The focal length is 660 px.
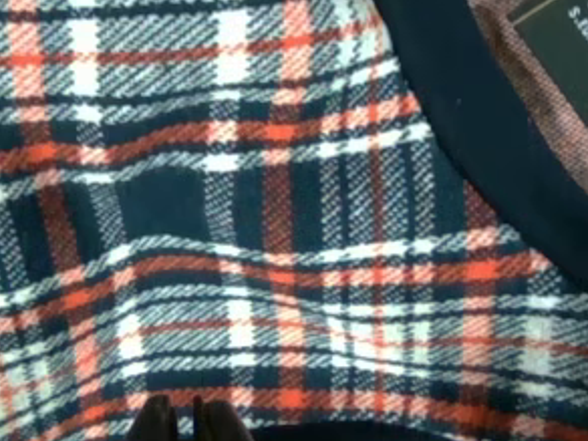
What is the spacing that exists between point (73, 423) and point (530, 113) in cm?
13.0

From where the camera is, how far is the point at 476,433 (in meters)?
0.155

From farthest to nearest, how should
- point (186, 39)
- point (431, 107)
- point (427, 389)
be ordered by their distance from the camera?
point (427, 389) > point (431, 107) > point (186, 39)

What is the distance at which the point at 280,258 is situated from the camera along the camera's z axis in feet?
0.454

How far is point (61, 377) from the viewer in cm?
15.1

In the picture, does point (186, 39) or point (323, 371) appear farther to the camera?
point (323, 371)

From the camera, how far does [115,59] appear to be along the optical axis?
0.379ft

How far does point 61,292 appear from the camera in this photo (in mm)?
141

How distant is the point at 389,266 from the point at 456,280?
1.4cm

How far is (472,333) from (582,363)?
0.069 ft

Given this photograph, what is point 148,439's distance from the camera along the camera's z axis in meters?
0.075

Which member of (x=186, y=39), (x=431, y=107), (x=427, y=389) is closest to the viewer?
(x=186, y=39)

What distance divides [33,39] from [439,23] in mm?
79

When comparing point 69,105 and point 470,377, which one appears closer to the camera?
point 69,105

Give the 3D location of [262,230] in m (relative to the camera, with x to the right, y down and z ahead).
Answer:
(-0.007, 0.002, 0.136)

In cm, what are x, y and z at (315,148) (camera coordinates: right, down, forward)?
(0.4, -1.5, 13.2)

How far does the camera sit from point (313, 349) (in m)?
0.155

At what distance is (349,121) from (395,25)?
0.021m

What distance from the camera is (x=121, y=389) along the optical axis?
0.161 m

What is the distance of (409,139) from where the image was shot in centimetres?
13.5

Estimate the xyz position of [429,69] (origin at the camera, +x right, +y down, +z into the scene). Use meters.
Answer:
(0.027, -0.030, 0.134)

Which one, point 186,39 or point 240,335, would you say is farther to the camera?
point 240,335
